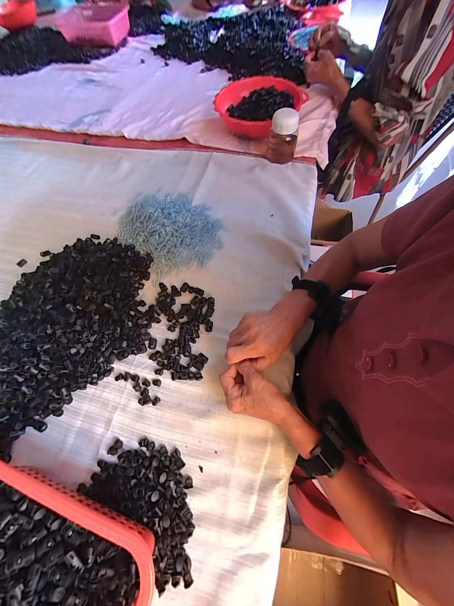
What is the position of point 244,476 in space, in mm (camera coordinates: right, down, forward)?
(25, 249, 324)

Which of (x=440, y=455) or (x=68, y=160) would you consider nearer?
(x=440, y=455)

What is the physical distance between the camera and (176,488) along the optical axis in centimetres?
32.2

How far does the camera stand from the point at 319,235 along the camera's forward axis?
3.418 ft

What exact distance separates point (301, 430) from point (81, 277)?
458 millimetres

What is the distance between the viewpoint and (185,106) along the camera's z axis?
0.763m

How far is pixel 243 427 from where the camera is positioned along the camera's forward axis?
350 millimetres

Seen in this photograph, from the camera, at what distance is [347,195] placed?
86.8 centimetres

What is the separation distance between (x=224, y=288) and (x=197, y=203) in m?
0.249

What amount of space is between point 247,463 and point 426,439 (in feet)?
0.758

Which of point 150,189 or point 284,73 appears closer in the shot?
point 150,189

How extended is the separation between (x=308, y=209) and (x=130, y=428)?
0.589m

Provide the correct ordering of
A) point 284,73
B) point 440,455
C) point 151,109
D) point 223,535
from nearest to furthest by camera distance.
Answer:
point 440,455
point 223,535
point 151,109
point 284,73

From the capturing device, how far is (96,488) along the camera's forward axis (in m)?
0.329

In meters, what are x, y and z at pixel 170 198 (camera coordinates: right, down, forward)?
(-0.140, -0.259, 0.563)

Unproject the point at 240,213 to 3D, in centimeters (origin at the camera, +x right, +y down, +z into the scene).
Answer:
(3.4, -21.8, 55.3)

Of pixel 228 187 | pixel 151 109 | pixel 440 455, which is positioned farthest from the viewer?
pixel 151 109

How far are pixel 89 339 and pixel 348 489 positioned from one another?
0.441 meters

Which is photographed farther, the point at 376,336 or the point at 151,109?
the point at 151,109

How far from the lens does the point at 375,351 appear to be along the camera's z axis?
267 mm

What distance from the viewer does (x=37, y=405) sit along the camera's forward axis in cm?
37.5

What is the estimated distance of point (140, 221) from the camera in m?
0.516

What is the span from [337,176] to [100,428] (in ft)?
3.394
